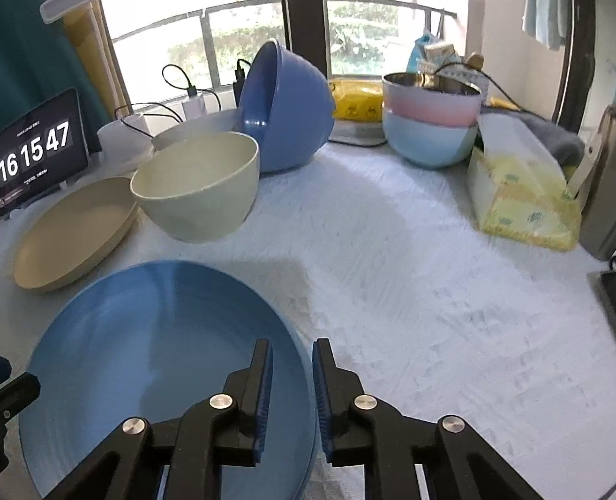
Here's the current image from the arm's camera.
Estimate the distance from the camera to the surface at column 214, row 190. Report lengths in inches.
7.8 inches.
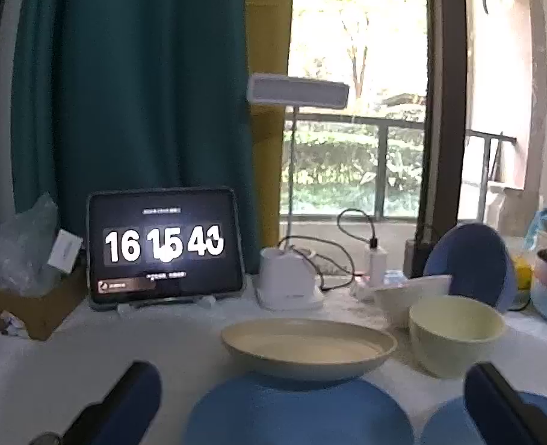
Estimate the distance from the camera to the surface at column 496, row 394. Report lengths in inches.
3.2 inches.
